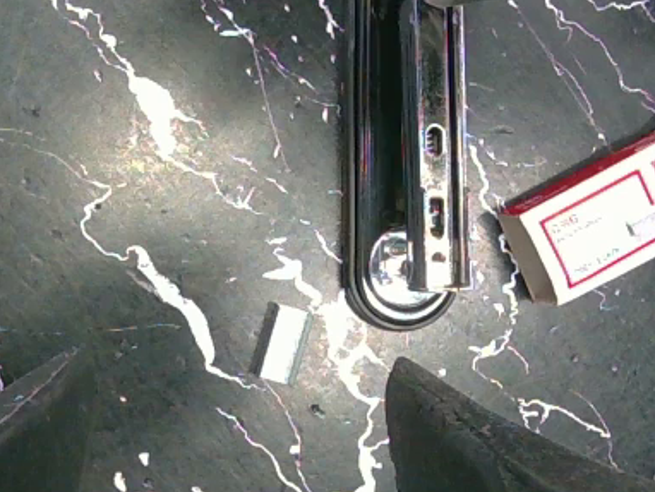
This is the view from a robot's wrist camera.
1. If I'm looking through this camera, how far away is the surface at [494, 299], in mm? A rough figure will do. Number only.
257
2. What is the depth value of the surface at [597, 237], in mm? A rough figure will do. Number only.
248
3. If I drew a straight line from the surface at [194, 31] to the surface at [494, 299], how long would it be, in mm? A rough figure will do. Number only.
144
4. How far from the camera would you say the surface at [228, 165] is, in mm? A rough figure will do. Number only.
230
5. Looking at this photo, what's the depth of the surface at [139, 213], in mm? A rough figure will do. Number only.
223
